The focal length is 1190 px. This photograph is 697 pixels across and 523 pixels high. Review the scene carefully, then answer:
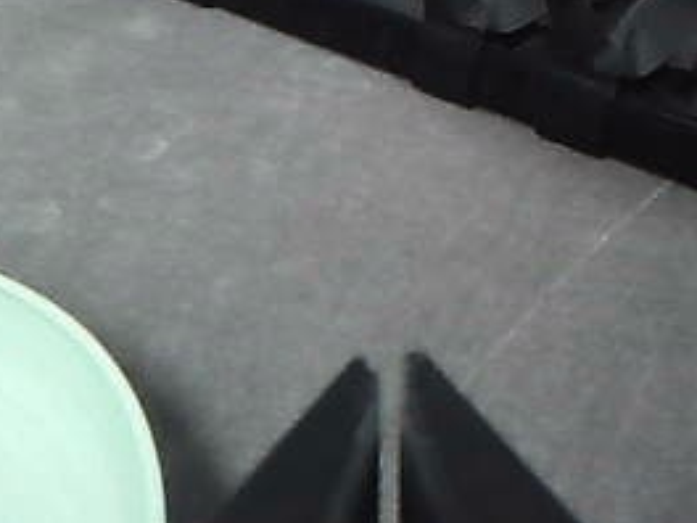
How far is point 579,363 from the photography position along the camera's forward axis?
298 mm

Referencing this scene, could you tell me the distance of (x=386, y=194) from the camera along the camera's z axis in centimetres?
35.2

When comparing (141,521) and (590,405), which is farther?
(590,405)

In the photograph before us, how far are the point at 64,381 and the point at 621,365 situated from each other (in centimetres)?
13.2

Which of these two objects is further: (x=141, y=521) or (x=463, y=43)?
(x=463, y=43)

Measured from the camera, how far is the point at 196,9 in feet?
1.45

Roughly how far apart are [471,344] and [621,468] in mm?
49

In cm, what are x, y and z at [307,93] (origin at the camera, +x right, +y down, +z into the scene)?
(-1.4, -5.6, 39.6)

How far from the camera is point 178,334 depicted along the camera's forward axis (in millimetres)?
309

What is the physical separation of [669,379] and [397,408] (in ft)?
0.23

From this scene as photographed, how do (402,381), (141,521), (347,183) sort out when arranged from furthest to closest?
(347,183), (402,381), (141,521)

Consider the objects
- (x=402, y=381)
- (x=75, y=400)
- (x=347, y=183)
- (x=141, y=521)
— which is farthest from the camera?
(x=347, y=183)

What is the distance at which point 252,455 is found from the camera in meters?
0.28

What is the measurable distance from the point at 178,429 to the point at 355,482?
19.0 cm

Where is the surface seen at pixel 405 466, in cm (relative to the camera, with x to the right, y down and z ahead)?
(0.5, 1.8, 10.7)

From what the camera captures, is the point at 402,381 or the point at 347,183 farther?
the point at 347,183

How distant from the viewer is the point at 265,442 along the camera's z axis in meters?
0.28

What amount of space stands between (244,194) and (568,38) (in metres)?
0.11

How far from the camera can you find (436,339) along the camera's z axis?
0.30 metres

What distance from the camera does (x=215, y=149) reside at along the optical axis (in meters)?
0.37

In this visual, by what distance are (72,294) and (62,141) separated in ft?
0.24

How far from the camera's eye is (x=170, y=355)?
303mm

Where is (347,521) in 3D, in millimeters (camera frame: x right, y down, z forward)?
(0, 19, 93)
